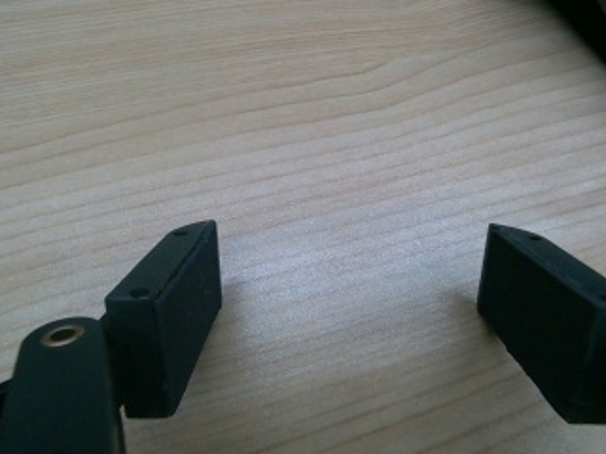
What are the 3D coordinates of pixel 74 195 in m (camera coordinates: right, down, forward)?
(-0.070, -0.010, 0.127)

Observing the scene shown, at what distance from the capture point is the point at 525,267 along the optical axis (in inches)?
3.03

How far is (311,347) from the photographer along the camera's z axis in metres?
0.106

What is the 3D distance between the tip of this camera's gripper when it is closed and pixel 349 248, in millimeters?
6

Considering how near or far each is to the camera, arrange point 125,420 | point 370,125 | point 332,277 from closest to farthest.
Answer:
1. point 125,420
2. point 332,277
3. point 370,125

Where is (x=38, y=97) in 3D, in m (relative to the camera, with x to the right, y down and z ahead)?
(-0.093, -0.046, 0.146)

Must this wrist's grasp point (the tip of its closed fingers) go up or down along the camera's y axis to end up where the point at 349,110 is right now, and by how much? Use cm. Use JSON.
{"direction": "up", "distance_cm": 4.8}

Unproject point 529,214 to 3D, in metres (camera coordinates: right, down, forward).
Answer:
(0.069, -0.004, 0.124)

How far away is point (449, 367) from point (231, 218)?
0.073 metres

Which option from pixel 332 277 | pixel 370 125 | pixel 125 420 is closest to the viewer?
pixel 125 420

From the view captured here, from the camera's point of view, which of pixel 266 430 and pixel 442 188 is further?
pixel 442 188

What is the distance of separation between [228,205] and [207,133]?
0.029 metres

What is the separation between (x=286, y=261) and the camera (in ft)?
0.384

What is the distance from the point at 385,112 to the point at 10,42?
0.146 metres

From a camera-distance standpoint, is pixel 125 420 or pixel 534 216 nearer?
pixel 125 420

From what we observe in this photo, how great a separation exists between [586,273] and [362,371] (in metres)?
0.055

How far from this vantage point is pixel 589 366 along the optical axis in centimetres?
6.4

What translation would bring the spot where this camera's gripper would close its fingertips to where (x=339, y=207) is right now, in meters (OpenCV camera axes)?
(0.000, -0.014, 0.012)

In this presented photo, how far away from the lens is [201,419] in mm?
98

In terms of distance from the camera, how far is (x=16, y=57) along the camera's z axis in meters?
0.156

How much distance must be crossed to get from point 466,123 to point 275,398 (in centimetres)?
10.8

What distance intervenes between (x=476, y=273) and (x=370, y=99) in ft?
0.232

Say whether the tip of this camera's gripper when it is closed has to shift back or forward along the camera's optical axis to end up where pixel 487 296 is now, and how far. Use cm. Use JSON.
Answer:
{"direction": "back", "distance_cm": 1.8}

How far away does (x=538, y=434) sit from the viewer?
0.095 meters

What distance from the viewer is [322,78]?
0.150 meters

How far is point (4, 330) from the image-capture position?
10.7 cm

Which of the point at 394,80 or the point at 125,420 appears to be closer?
the point at 125,420
